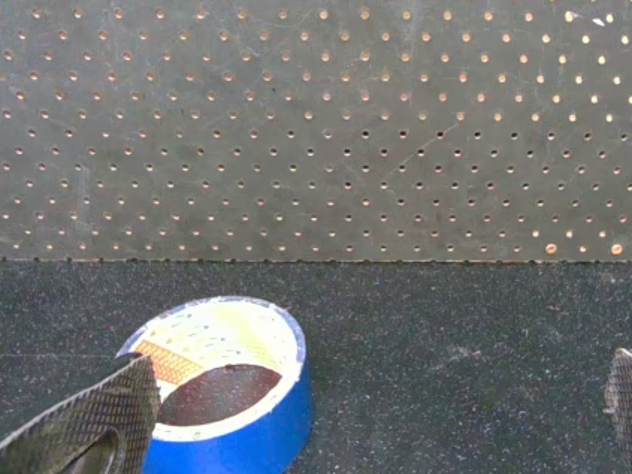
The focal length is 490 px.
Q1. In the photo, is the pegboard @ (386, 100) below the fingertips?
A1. no

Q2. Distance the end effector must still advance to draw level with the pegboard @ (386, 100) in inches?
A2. 9.8

